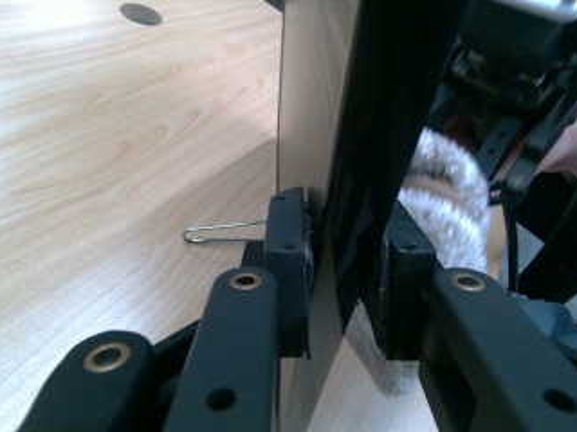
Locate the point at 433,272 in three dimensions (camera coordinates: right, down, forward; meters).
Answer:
(0.029, 0.011, 0.078)

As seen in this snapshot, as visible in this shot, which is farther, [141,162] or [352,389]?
[141,162]

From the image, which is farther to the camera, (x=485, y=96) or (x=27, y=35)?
(x=27, y=35)

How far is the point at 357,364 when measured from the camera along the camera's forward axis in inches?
11.02

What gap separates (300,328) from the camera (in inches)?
3.24

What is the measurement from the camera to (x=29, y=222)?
25.5 cm

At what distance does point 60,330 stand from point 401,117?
23.2 centimetres

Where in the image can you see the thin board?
(334, 108)

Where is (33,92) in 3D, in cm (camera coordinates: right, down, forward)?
(-21.5, -10.4, 32.7)

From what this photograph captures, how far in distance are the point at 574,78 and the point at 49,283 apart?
29.6cm

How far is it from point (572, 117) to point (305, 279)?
0.172 meters

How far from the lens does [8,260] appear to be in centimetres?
23.5

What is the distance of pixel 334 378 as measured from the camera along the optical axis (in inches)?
10.47

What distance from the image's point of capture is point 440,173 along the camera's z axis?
0.457 feet

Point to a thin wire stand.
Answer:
(220, 233)

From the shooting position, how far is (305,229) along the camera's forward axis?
0.092 m

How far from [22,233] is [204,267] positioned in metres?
0.118

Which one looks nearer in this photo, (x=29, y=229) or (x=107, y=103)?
(x=29, y=229)

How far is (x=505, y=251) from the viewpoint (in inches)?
18.10
